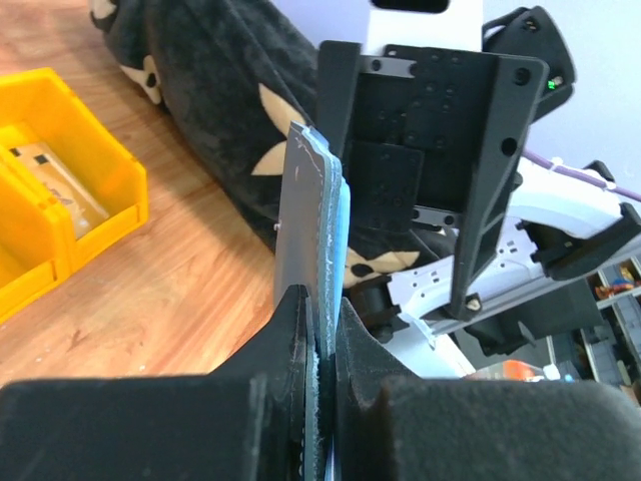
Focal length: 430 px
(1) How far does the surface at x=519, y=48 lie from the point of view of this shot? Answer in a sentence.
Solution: That's 26.4 cm.
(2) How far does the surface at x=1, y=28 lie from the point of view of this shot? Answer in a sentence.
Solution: That's 52.2 cm.
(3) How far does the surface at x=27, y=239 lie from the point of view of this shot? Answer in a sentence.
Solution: That's 38.9 cm.
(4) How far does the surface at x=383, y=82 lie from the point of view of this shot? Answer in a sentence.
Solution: That's 22.5 cm.
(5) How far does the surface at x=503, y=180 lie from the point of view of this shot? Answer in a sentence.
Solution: That's 19.2 cm.
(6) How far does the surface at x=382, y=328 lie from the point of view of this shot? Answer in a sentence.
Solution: That's 60.1 cm.
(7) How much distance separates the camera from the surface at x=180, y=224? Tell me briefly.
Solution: 58.3 cm.
